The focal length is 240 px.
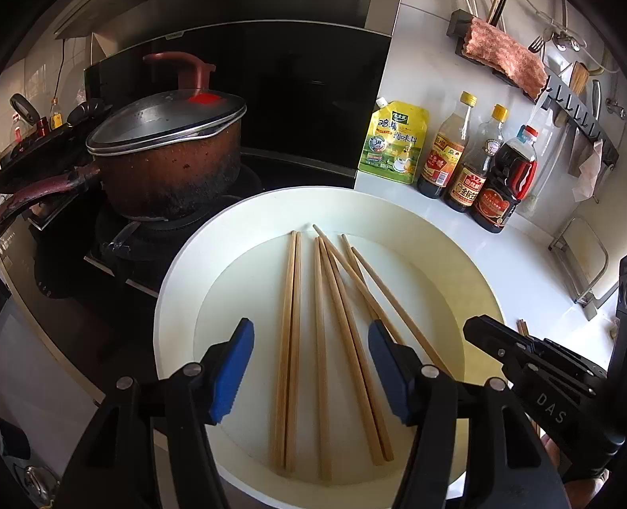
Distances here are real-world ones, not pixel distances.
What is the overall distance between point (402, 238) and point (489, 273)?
21.5cm

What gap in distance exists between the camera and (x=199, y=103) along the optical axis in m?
0.185

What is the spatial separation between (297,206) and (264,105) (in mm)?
295

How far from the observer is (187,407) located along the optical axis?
54 mm

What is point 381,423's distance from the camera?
149mm

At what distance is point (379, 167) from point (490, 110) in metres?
0.304

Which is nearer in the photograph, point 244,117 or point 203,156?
point 203,156

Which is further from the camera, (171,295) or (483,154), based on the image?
(483,154)

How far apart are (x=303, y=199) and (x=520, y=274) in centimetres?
45.7

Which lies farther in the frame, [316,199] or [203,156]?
[316,199]

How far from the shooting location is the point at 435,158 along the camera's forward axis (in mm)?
416

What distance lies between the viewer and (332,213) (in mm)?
277

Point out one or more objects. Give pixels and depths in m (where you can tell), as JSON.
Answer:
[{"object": "wide white bowl", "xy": [177, 297], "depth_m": 0.156}, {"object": "lidded brown pot", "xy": [169, 155], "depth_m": 0.171}, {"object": "wall rack", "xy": [550, 87]}, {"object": "metal stand", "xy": [586, 265]}, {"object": "yellow seasoning pouch", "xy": [393, 143], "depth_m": 0.454}]

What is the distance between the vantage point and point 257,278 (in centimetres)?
23.1

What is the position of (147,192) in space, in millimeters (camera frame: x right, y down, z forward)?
(-158, -60, 187)

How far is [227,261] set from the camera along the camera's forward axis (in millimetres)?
231

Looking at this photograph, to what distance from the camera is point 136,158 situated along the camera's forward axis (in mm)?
157

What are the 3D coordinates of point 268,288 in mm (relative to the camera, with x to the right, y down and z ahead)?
(-43, 32, 226)
